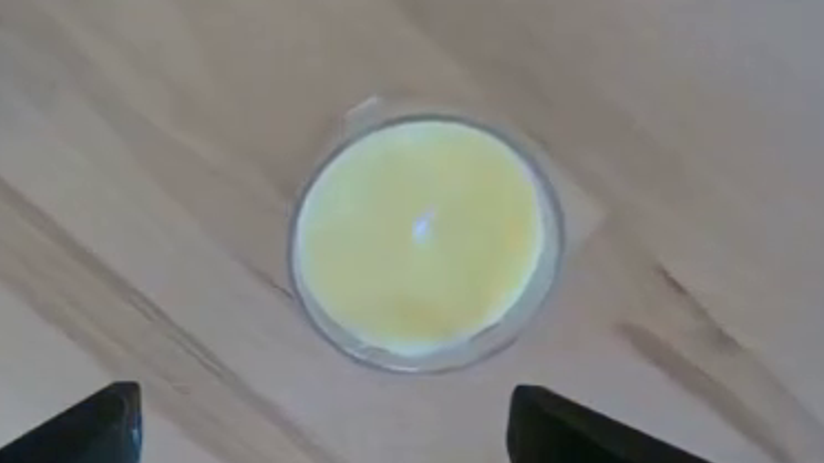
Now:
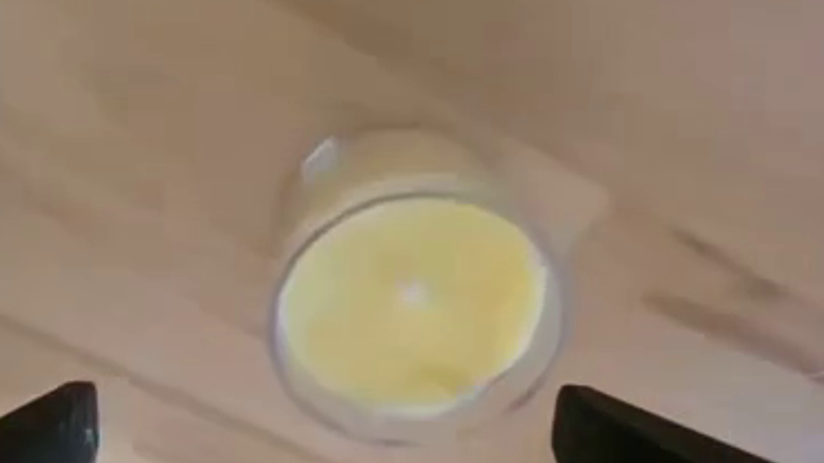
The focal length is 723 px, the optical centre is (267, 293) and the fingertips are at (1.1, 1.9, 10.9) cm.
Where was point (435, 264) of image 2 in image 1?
[450, 200]
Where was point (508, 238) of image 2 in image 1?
[522, 186]
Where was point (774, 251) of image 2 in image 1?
[739, 306]
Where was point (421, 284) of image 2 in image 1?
[433, 218]
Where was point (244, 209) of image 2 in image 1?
[279, 146]
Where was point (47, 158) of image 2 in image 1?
[112, 53]
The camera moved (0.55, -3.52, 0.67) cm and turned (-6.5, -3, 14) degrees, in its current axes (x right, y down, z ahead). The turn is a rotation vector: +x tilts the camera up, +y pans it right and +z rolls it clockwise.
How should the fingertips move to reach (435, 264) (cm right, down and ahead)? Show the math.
In image 1: (450, 200)
Lens distortion: small
Corrected for the turn = (450, 200) rotated by (6.5, 3, -14) degrees = (456, 66)
Disparity in y = 66 - 264 = -198 px
Pixels from centre = 66 - 293 = -227 px
Depth = (focal length * move down - pixels from centre * move ahead) / disparity = (723 * (-3.52) - (-227) * 0.67) / (-198) = (-2544.96 - (-152.09)) / (-198) = -2392.87 / (-198) = 12.1 cm
Right of the camera = (x - centre x) * depth / focal length = (435 - 267) * 12.1 / 723 = 2.8 cm
Down from the camera = (y - centre y) * depth / focal length = (264 - 293) * 12.1 / 723 = -0.5 cm
From the fingertips = (right, down, depth) - fingertips = (2.8, -0.5, 12.1) - (1.1, 1.9, 10.9) = (1.7, -2.4, 1.2) cm
Between the fingers? no
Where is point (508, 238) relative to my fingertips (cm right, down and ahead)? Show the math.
In image 1: (522, 186)
Lens distortion: small
Corrected for the turn = (522, 186) rotated by (6.5, 3, -14) degrees = (527, 31)
Disparity in y = 31 - 238 = -207 px
Pixels from centre = 31 - 293 = -262 px
Depth = (focal length * move down - pixels from centre * move ahead) / disparity = (723 * (-3.52) - (-262) * 0.67) / (-207) = (-2544.96 - (-175.54)) / (-207) = -2369.42 / (-207) = 11.4 cm
Right of the camera = (x - centre x) * depth / focal length = (508 - 267) * 11.4 / 723 = 3.8 cm
Down from the camera = (y - centre y) * depth / focal length = (238 - 293) * 11.4 / 723 = -0.9 cm
From the fingertips = (right, down, depth) - fingertips = (3.8, -0.9, 11.4) - (1.1, 1.9, 10.9) = (2.7, -2.8, 0.5) cm
Between the fingers? no
